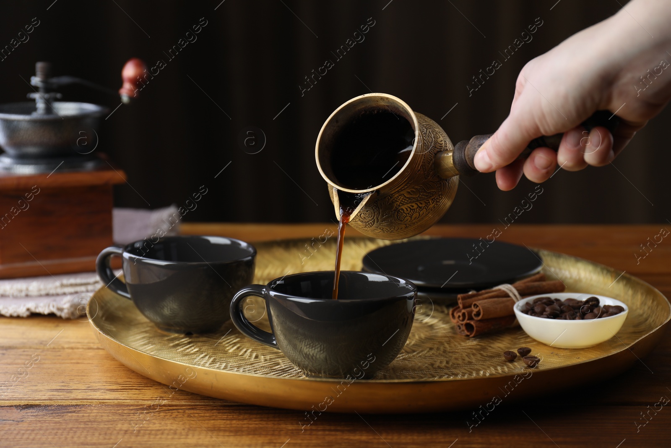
How much more distant than the white ceramic bowl seen at (571,327) is the dark saucer seen at (453,265)? In inches, please. Return JSON.
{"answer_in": 6.9}
Could you tell me how far apart the cinnamon stick bundle seen at (496,305) and the dark saucer seen at (453,265) really are? In inches, please. Return JSON.
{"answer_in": 5.2}
Give an estimate of the distance between the dark ceramic cup seen at (333,322) and the white ceramic bowl seen at (571,327). In inches, please. Return JSON.
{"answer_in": 6.7}
distance from the surface at (376,283) to the surface at (582,61)? In inches, please. Return JSON.
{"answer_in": 7.4}
Judging from the image, how far is the surface at (66,184) from the surface at (368,218)? In inches, please. Return JSON.
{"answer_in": 12.4}
